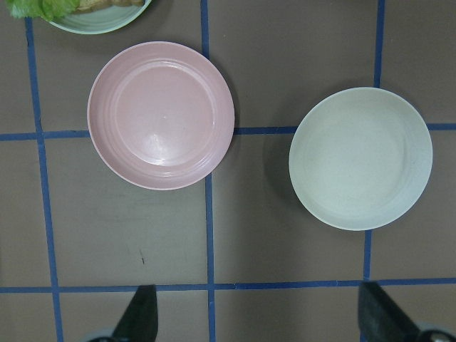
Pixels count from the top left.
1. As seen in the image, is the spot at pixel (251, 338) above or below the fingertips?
Below.
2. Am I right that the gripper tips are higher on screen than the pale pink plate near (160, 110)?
No.
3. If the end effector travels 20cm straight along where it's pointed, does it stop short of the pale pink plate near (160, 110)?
Yes.
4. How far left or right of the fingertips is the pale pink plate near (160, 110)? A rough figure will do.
Left by 11cm.
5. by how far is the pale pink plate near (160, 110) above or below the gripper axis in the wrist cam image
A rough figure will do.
Up by 11cm.
